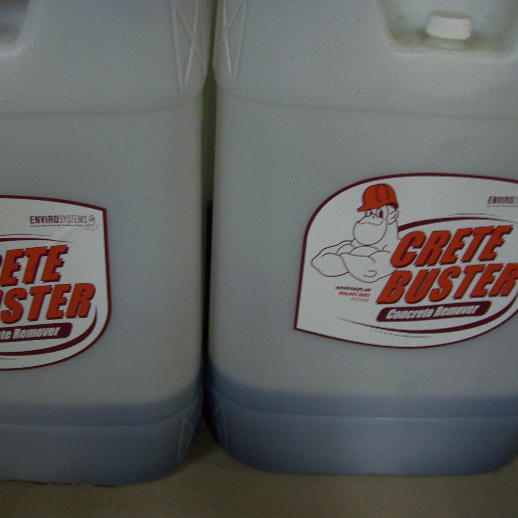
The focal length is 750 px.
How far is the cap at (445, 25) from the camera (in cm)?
55.5
